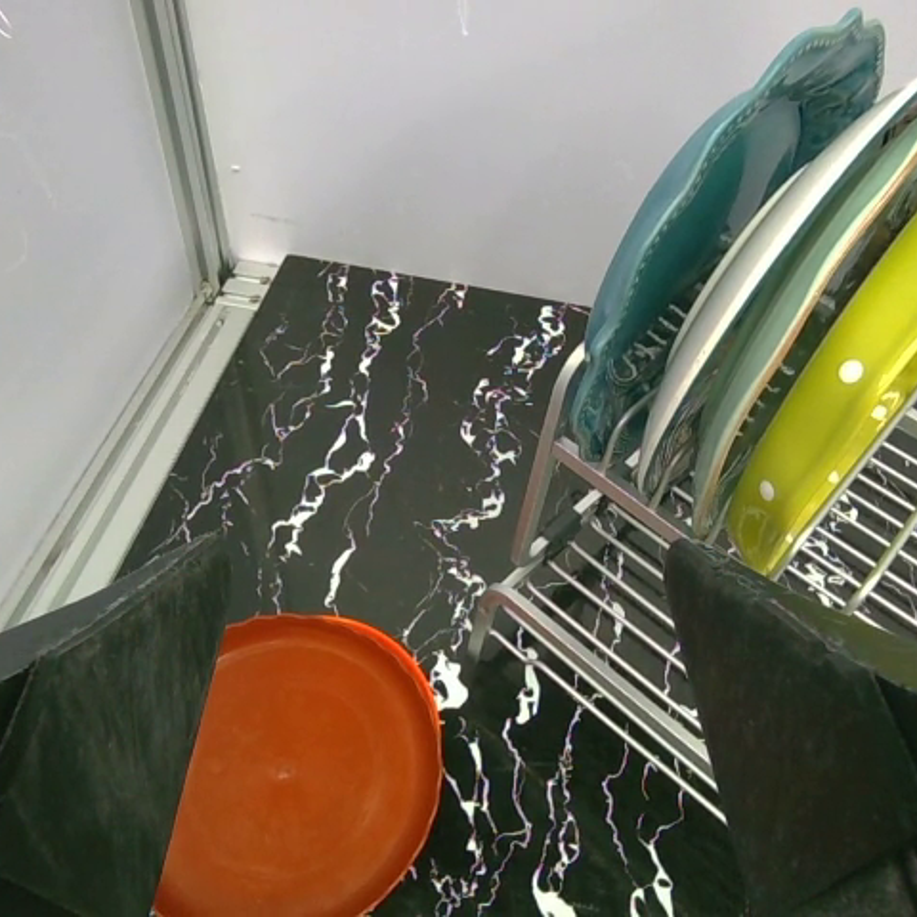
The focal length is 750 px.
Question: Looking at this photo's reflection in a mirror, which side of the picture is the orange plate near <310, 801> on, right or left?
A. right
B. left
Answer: A.

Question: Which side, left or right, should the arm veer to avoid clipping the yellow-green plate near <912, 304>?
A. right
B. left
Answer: B.

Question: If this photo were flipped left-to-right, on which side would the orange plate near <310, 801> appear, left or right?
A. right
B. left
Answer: A.

